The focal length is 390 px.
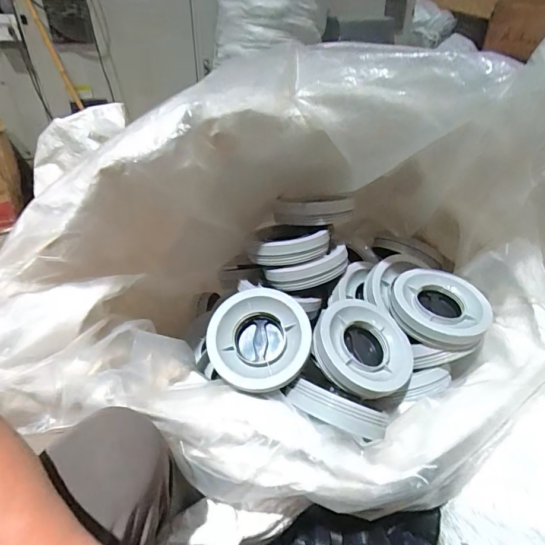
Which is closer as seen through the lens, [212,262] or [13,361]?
[13,361]

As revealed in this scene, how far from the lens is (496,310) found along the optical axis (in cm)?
59.4

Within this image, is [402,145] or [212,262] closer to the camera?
[402,145]

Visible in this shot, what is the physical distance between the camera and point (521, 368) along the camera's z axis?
51.0cm

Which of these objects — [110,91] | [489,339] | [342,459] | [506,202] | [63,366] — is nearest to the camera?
[63,366]

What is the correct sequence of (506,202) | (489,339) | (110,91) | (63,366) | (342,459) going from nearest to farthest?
(63,366) < (342,459) < (506,202) < (489,339) < (110,91)

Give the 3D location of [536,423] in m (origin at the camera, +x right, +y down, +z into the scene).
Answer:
(0.311, 0.178, 0.460)

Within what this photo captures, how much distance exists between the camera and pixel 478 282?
586mm

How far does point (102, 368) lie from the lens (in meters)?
0.44

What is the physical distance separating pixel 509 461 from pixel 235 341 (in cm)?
35.4

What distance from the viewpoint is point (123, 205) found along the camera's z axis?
1.435ft

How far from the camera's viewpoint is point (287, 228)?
61.0 cm

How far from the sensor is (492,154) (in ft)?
1.56

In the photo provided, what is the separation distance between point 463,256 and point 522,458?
0.901 feet

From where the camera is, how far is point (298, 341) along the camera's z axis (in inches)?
19.87

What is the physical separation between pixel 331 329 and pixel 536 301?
0.964ft

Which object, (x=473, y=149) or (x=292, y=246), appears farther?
(x=292, y=246)

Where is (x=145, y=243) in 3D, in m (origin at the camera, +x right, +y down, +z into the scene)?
(-0.165, -0.037, 0.506)

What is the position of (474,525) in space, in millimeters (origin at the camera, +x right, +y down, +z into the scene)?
(223, 279, 431)

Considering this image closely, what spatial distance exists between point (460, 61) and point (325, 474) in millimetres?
465

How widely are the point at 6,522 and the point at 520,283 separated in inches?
24.23

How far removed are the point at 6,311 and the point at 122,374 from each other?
0.450ft

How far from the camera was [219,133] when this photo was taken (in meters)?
0.43
